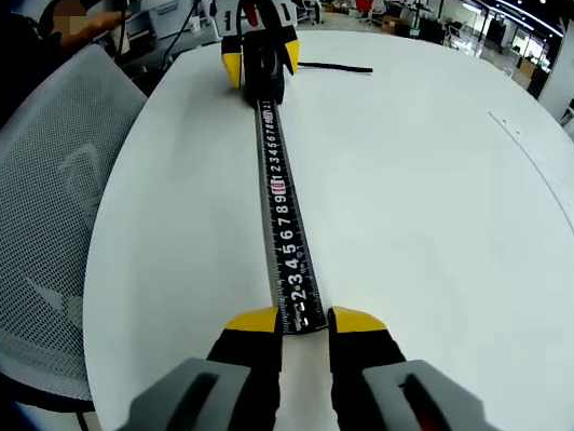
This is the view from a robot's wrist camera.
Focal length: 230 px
I'm about to grab the black tape measure. How wide is it? Answer in centimetres. Just the number. 3
Need depth of the black tape measure from the camera. Answer in centimetres. Just the number. 12
